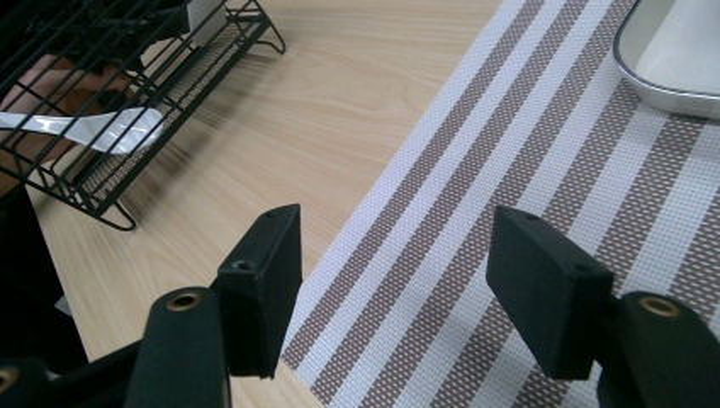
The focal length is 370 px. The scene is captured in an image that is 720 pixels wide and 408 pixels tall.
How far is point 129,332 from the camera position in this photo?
229 mm

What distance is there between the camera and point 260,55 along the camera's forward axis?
344 mm

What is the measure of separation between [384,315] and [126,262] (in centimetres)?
21.4

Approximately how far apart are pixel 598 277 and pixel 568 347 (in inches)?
0.59

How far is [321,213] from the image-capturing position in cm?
20.5

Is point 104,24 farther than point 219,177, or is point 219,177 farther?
point 104,24

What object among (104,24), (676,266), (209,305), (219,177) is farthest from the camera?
(104,24)

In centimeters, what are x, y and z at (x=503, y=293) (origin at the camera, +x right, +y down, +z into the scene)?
(3.6, 2.2, 9.2)

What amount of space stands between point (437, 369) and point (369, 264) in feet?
0.183

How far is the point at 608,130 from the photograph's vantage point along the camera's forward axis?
0.506 ft

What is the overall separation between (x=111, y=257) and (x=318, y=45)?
0.235m

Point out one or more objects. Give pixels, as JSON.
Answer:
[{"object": "basket", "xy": [128, 84]}, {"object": "white spoon", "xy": [92, 128]}]

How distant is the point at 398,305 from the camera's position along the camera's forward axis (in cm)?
15.9

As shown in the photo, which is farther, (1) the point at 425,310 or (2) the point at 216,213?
(2) the point at 216,213

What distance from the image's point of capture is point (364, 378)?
0.150 m

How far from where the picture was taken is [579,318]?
2.66 inches

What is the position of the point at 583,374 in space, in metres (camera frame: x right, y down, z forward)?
(0.043, 0.033, 0.071)

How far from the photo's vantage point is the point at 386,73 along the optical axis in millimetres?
242
